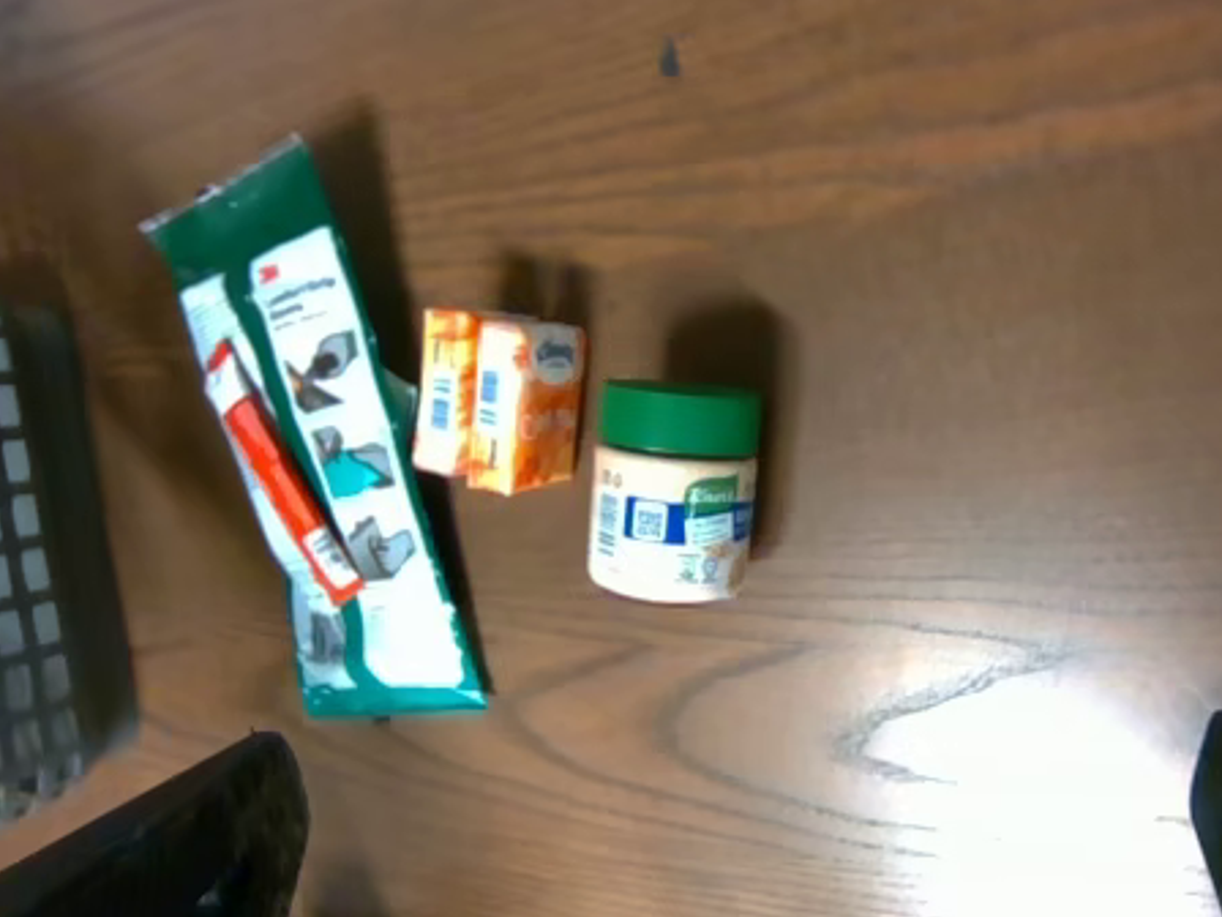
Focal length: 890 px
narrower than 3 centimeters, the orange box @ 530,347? No
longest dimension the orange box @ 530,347 I make the orange box @ 530,347 about 7.4 centimeters.
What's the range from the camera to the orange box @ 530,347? Roughly 37.8 centimeters.
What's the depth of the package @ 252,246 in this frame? Maybe 45.4 centimeters.
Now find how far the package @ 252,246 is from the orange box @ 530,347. Looks like 18.9 centimeters.
